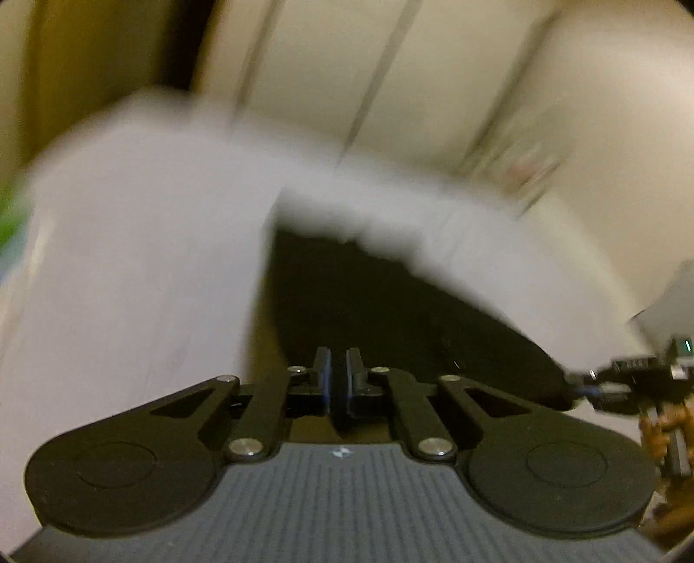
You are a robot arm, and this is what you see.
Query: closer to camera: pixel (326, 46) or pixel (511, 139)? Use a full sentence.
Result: Weighing pixel (326, 46) against pixel (511, 139) for camera distance, the nearer is pixel (326, 46).
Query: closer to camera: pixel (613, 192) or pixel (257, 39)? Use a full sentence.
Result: Weighing pixel (613, 192) against pixel (257, 39) for camera distance, the nearer is pixel (613, 192).
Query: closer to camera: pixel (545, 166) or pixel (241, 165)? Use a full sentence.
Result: Weighing pixel (545, 166) against pixel (241, 165) for camera distance, the nearer is pixel (241, 165).
